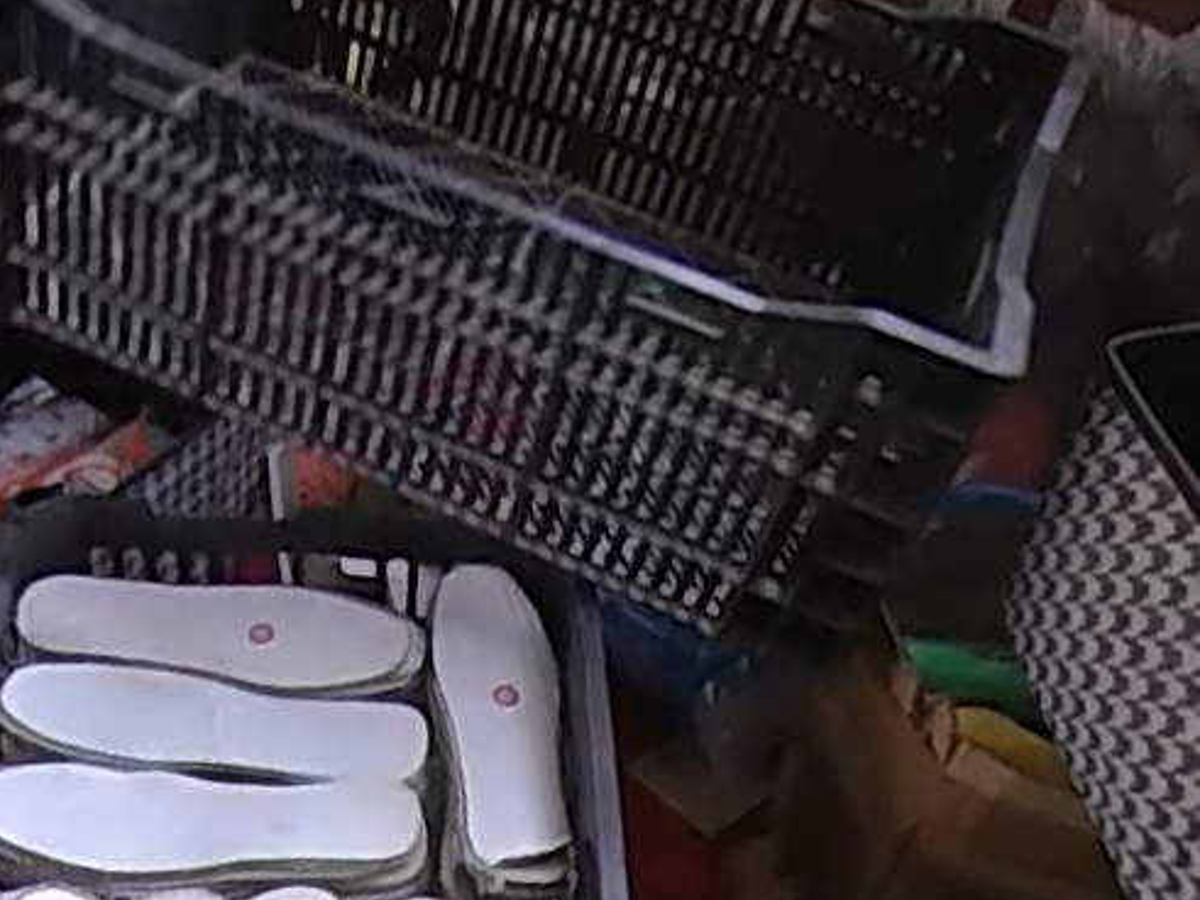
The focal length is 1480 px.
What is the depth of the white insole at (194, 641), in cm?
85.1
